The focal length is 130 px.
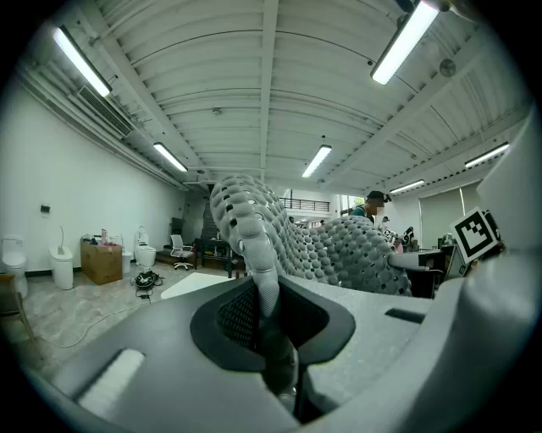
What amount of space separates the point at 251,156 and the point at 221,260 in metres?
2.965

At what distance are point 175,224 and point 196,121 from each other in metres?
3.884

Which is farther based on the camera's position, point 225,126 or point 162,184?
point 162,184

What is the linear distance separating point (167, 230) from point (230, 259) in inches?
107.17

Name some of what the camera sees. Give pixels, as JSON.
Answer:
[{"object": "mat", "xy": [254, 246]}]

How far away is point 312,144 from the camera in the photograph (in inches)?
88.35

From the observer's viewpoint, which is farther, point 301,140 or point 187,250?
point 187,250

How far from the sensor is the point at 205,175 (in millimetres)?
3639

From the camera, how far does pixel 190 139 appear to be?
216.4 centimetres

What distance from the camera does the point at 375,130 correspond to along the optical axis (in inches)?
61.09

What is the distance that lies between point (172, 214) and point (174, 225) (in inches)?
16.73

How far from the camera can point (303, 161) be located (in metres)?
2.885

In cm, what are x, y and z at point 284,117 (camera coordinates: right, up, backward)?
(20.7, 148.9, -168.7)

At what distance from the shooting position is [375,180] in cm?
336.4

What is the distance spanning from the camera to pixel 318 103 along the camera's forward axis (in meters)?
1.349

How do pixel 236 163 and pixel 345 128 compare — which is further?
pixel 236 163

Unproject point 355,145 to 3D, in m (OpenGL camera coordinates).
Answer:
(1.656, 1.350, -2.062)

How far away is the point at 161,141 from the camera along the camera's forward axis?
2049 millimetres
